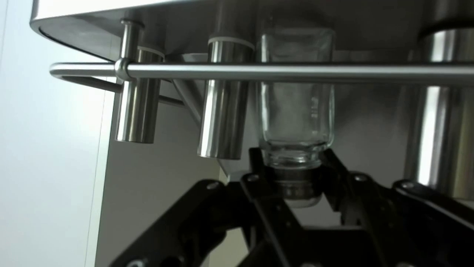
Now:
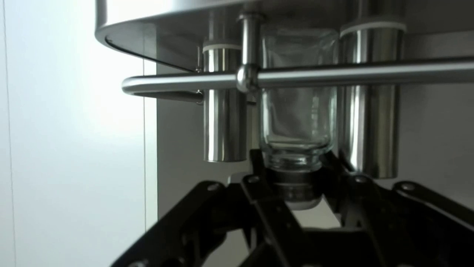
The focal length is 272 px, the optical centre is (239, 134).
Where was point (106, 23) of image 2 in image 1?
[35, 19]
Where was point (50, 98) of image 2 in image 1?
[32, 87]
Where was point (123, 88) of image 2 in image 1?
[51, 71]
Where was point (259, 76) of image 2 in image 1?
[129, 67]
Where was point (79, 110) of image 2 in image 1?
[53, 99]
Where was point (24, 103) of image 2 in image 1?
[11, 89]
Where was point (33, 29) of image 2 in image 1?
[27, 26]
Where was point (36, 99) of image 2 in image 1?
[20, 86]
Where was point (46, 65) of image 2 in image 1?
[33, 57]
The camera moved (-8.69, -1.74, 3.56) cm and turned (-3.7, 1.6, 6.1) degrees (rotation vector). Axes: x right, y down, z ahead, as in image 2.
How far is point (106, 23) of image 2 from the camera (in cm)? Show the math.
Match in image 1: (35, 19)
Lens distortion: small
Without the rotation = (35, 19) rotated by (3.7, -1.6, -6.1) degrees = (4, 19)
Shift in x = 4 − 106 = -102 px
Pixels from centre = 4 − 239 = -235 px
Depth = (focal length × move right − pixels from centre × move ahead) / shift = (272 × (-8.69) − (-235) × 3.56) / (-102) = (-2363.68 − (-836.6)) / (-102) = -1527.08 / (-102) = 15.0 cm
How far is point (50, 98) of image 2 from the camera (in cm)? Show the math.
Match in image 1: (32, 87)
Lens distortion: small
Without the rotation = (32, 87) rotated by (3.7, -1.6, -6.1) degrees = (12, 91)
Shift in x = 12 − 50 = -38 px
Pixels from centre = 12 − 239 = -227 px
Depth = (focal length × move right − pixels from centre × move ahead) / shift = (272 × (-8.69) − (-227) × 3.56) / (-38) = (-2363.68 − (-808.12)) / (-38) = -1555.56 / (-38) = 40.9 cm
